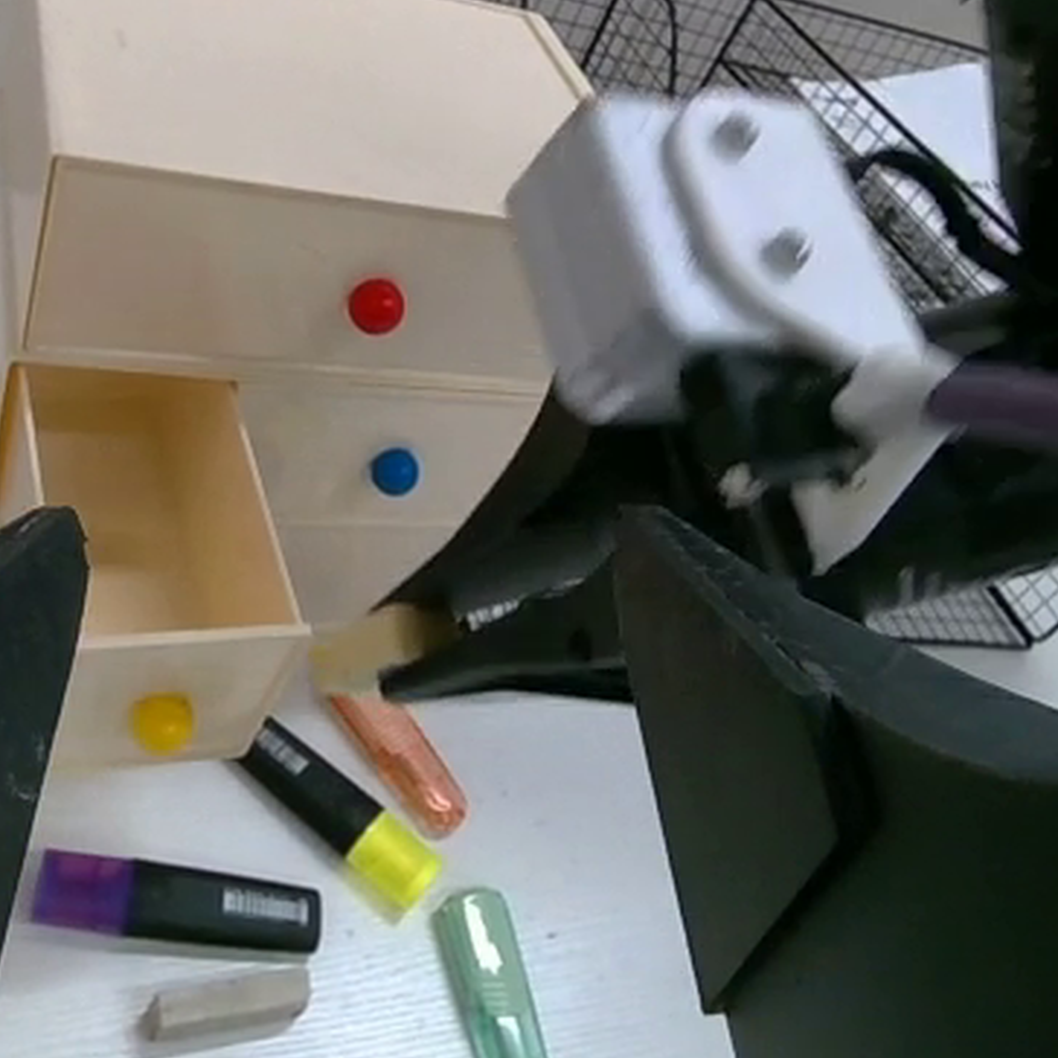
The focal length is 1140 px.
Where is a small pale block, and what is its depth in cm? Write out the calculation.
Pixel: (265, 998)
Edge pixels: (147, 1013), (309, 996)
Size in pixels = √((309 - 147)² + (1013 - 996)²) = 163 px
Actual size ≈ 5.6 cm
Depth = focal length × actual size / size in pixels = 1140 × 5.6 / 163 = 39.2 cm
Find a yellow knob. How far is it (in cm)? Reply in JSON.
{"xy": [161, 716], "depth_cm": 33.6}
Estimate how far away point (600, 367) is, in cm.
15.6
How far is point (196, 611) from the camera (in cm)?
41.0
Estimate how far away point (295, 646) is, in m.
0.339
